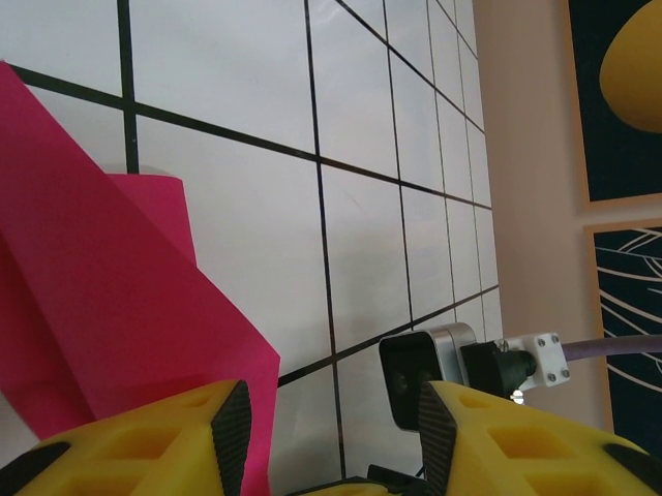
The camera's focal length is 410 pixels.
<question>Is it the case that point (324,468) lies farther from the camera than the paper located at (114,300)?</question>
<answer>yes</answer>
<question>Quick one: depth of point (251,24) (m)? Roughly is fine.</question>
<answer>0.17 m</answer>
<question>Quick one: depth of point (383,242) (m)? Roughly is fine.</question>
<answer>0.26 m</answer>
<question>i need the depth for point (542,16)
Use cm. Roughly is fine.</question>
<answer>56 cm</answer>
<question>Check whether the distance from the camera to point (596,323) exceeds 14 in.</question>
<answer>yes</answer>
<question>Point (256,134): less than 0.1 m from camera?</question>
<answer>no</answer>
